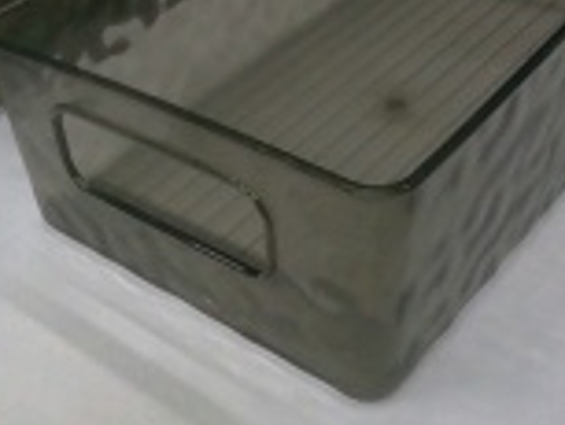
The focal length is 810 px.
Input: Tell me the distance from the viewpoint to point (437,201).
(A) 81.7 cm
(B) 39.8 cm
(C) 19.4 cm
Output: (C) 19.4 cm
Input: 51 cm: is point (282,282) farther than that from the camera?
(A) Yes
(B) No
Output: (B) No
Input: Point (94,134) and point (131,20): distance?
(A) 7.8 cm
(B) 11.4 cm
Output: (A) 7.8 cm
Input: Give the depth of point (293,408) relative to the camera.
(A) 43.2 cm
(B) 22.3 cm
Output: (B) 22.3 cm
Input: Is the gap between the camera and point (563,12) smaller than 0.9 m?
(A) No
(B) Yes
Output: (B) Yes
